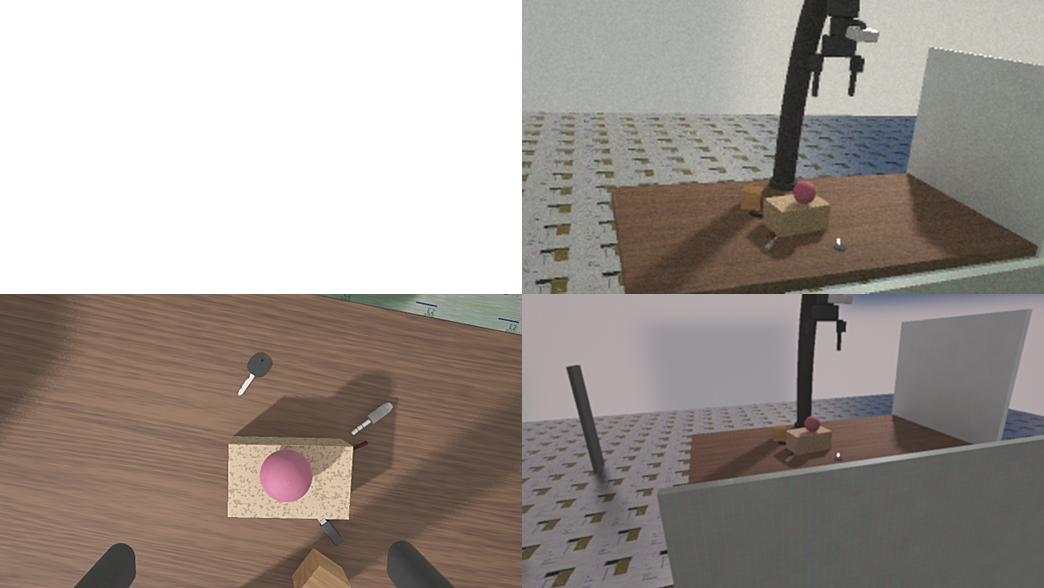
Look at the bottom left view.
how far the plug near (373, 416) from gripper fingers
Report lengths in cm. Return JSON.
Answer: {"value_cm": 36.2}
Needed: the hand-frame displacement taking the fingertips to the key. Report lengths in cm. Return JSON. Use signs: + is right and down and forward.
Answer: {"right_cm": 0.0, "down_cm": -9.1, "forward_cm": 33.8}
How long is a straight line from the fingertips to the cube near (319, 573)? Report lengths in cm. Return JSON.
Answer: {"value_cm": 34.3}
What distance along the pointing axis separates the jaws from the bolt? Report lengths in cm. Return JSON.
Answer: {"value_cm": 33.2}
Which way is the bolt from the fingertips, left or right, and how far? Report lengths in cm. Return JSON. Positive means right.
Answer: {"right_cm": 13.7}
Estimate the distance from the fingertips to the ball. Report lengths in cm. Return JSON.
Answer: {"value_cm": 22.1}
